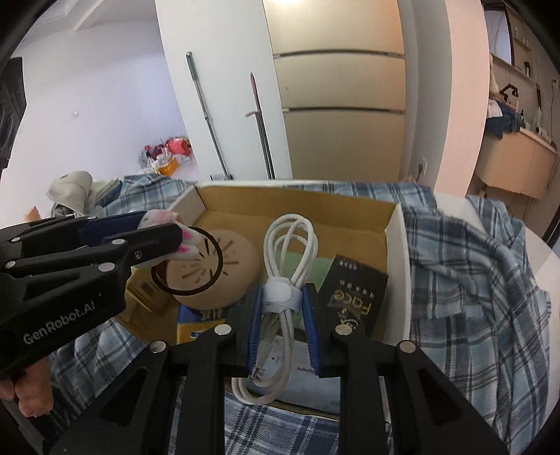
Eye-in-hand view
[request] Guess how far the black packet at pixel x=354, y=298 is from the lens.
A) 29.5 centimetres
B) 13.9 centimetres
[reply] B
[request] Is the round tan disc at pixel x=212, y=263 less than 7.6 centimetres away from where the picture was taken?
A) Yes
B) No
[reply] B
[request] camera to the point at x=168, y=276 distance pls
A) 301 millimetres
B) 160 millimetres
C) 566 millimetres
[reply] B
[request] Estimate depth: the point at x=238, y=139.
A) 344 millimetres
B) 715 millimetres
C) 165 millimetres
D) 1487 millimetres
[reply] D
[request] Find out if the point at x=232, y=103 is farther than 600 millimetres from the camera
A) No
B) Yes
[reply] B
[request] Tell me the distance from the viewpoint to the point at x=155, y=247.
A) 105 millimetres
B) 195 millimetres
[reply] A
